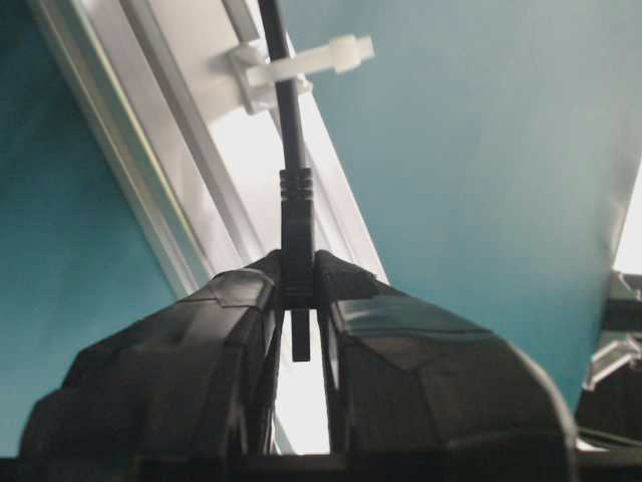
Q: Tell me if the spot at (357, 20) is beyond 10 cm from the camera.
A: Yes
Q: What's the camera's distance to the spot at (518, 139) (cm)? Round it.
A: Somewhere near 31 cm.
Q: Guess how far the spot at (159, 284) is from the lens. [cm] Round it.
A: That's 20 cm.
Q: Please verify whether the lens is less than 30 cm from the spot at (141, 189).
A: Yes
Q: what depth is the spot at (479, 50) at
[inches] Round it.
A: Somewhere near 12 in.
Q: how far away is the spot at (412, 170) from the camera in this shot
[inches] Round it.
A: I'd say 10 in.
